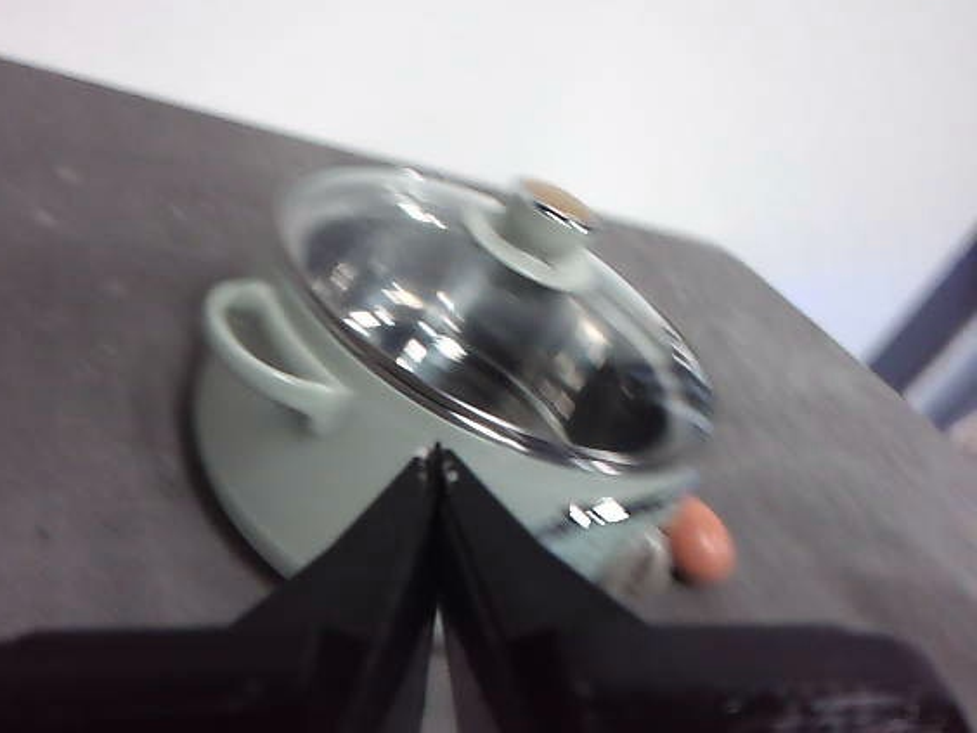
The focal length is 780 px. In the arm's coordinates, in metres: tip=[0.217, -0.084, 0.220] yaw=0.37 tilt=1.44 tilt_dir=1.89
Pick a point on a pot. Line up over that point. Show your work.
Pot: at (276, 456)
Spot straight below the gripper: below the image
Offset right in the image ≈ -0.013 m
Offset up in the image ≈ 0.154 m
Image right, in the arm's axes = (cos(yaw), sin(yaw)) = (cos(0.37), sin(0.37)) = (0.932, 0.362)
Image up, in the arm's axes = (-sin(yaw), cos(yaw)) = (-0.362, 0.932)
Move = offset right · image right + offset up · image up = -0.013 · (0.932, 0.362) + 0.154 · (-0.362, 0.932) = (-0.068, 0.139) m
Goal = tip + move = (0.217, -0.084) + (-0.068, 0.139) = (0.149, 0.055) m
Distance to move = √((-0.068)² + 0.139²) = 0.155 m
Lined up before the move (within 0.02 m)? 0.155 ≥ 0.02, so no
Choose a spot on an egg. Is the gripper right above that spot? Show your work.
Egg: at (700, 543)
Spot straight below the gripper: below the image
Offset right in the image ≈ 0.259 m
Offset up in the image ≈ 0.260 m
Image right, in the arm's axes = (cos(yaw), sin(yaw)) = (cos(0.37), sin(0.37)) = (0.932, 0.362)
Image up, in the arm's axes = (-sin(yaw), cos(yaw)) = (-0.362, 0.932)
Move = offset right · image right + offset up · image up = 0.259 · (0.932, 0.362) + 0.260 · (-0.362, 0.932) = (0.147, 0.336) m
Goal = tip + move = (0.217, -0.084) + (0.147, 0.336) = (0.364, 0.252) m
Distance to move = √(0.147² + 0.336²) = 0.367 m
Lined up (within 0.02 m)? 0.367 ≥ 0.02, so no
